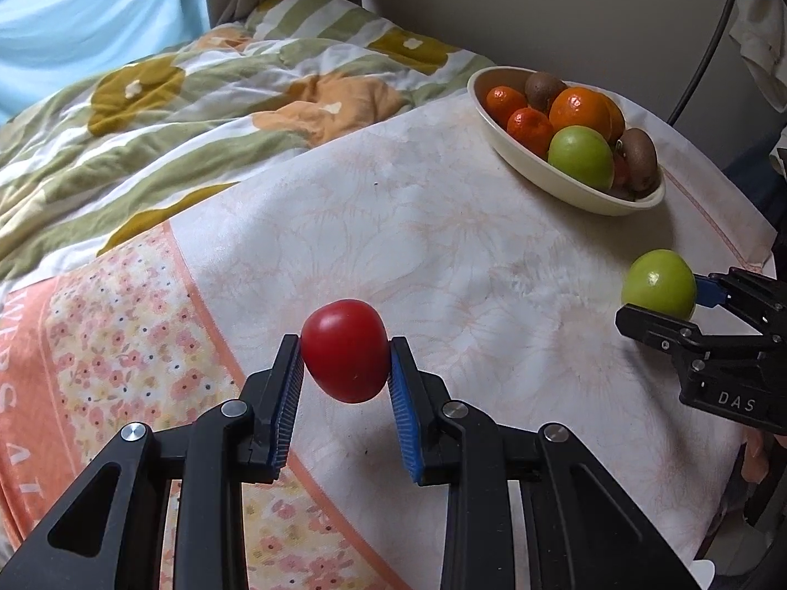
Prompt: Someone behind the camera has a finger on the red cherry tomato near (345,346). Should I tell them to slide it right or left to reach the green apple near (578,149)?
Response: right

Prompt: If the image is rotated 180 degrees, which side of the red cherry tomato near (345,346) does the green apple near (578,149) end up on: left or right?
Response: left

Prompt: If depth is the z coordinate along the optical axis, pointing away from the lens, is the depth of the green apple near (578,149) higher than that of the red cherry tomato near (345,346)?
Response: yes

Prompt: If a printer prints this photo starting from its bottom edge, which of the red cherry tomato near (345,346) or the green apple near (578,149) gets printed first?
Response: the red cherry tomato

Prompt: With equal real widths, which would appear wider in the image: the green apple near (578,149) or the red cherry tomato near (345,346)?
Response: the red cherry tomato

